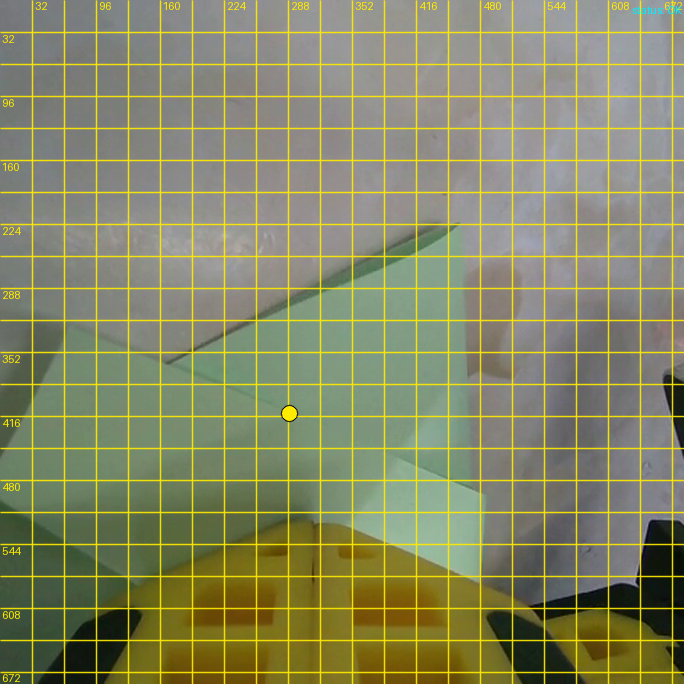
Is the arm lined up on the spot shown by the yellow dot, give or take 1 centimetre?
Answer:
no
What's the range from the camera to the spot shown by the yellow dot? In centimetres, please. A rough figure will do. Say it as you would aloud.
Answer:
eight centimetres
